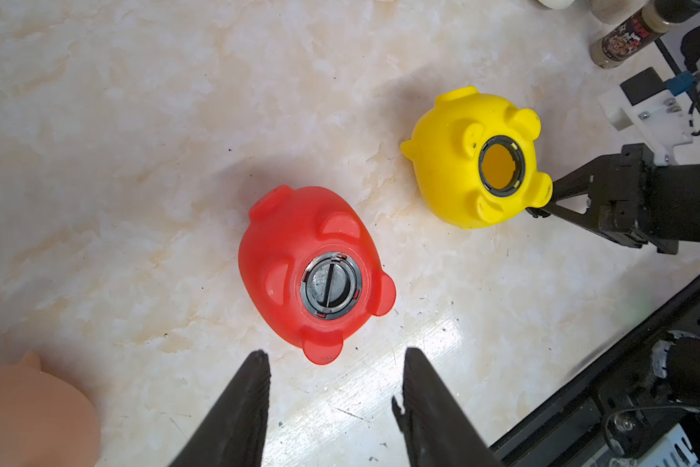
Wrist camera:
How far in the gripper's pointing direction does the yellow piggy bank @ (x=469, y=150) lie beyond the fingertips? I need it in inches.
7 inches
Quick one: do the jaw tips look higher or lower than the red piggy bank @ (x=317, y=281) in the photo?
lower
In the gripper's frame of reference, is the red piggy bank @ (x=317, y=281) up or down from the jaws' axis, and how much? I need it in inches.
down by 3 inches
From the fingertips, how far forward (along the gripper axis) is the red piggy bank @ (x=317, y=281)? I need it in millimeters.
111 millimeters
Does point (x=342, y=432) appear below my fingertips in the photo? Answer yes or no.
yes
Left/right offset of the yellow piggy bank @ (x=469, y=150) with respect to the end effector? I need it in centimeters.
right by 11 centimeters
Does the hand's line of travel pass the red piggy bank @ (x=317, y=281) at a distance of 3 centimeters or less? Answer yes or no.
no
